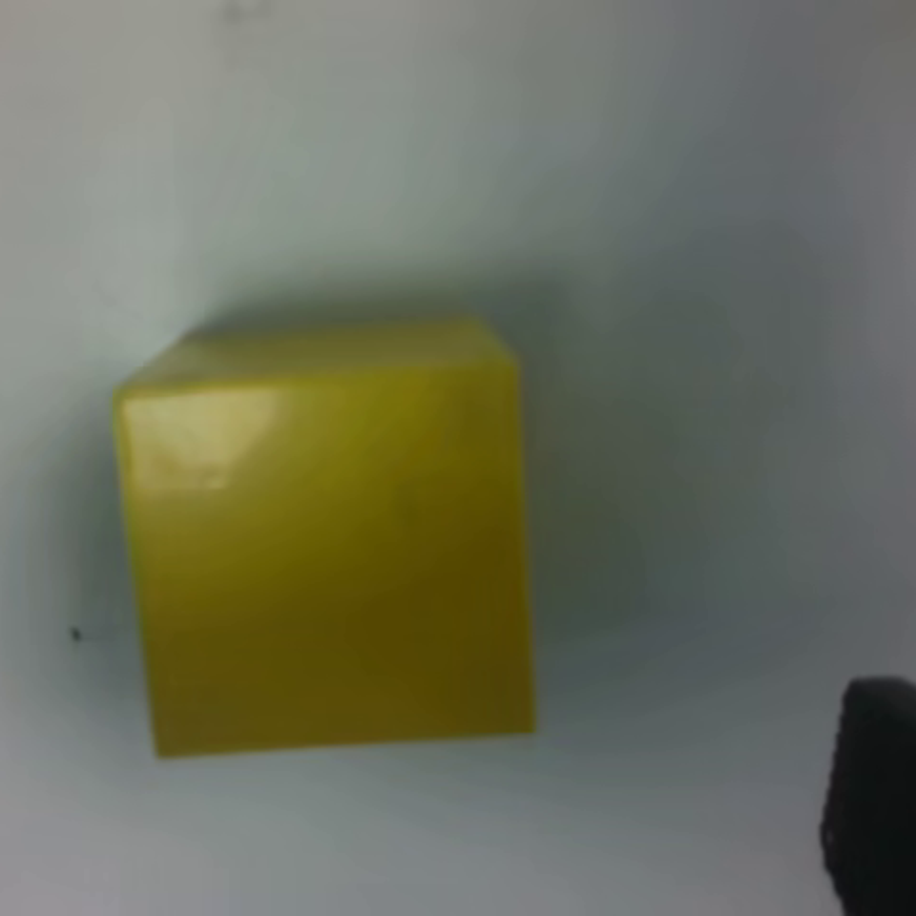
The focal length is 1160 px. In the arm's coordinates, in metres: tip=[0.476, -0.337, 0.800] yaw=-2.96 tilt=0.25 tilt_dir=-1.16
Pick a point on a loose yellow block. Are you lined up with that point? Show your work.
Loose yellow block: pixel (327, 541)
Spot straight below the gripper: (354, 746)
Error right in the image ≈ -0.003 m
Error up in the image ≈ 0.021 m
Image right, in the arm's axes = (cos(yaw), sin(yaw)) = (cos(-2.96), sin(-2.96)) = (-0.984, -0.181)
Image up, in the arm's axes = (-sin(yaw), cos(yaw)) = (0.181, -0.984)
Move = error right · image right + error up · image up = -0.003 · (-0.984, -0.181) + 0.021 · (0.181, -0.984) = (0.007, -0.020) m
Goal = tip + move = (0.476, -0.337) + (0.007, -0.020) = (0.483, -0.357) m
Distance to move = √(0.007² + (-0.020)²) = 0.021 m
Lined up (within 0.02 m)? 0.021 ≥ 0.02, so no
